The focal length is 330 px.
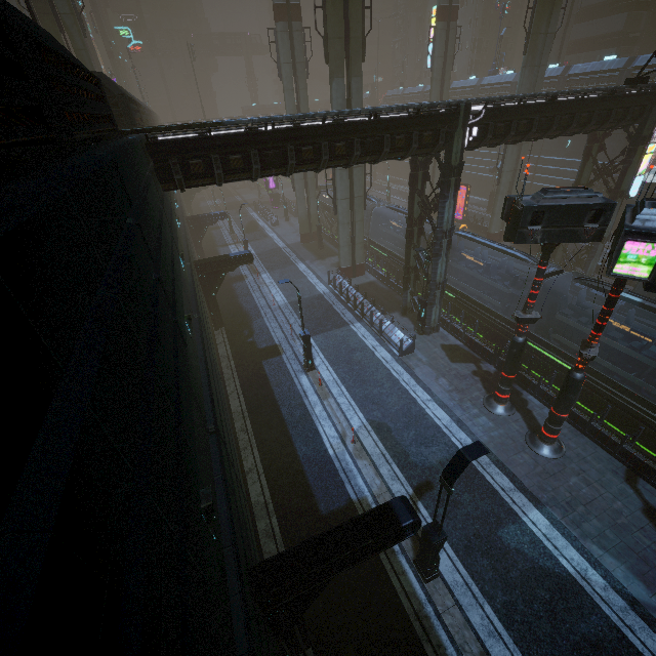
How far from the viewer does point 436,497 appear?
39.9 feet

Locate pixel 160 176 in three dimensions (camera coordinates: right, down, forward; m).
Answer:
(-5.55, -5.01, 10.87)

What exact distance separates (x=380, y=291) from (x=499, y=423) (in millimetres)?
13648

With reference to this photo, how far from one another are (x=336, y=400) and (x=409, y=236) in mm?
10480

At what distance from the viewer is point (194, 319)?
492 inches

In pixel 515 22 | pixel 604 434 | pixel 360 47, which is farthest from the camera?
pixel 515 22

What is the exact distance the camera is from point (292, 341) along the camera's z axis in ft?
68.7

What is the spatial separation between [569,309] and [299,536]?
16074mm

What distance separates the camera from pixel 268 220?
44156 mm

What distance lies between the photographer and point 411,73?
236 ft

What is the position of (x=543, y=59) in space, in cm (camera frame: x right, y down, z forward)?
(1620, -2012, 2462)

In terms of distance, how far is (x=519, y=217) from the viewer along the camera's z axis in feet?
34.7

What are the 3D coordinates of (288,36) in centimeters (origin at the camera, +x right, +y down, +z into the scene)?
(-320, -2367, 2662)

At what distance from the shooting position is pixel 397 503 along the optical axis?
7.19m

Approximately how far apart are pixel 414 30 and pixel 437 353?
265 feet

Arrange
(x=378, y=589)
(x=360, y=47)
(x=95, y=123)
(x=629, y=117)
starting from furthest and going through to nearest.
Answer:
1. (x=360, y=47)
2. (x=629, y=117)
3. (x=378, y=589)
4. (x=95, y=123)

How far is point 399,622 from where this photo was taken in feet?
30.6

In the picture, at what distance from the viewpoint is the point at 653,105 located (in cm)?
1822

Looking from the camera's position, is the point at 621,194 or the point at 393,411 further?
the point at 621,194

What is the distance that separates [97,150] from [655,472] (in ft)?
60.8

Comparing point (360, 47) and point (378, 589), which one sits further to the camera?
point (360, 47)

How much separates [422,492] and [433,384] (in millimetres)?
5935

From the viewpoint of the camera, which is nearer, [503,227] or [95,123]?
[95,123]
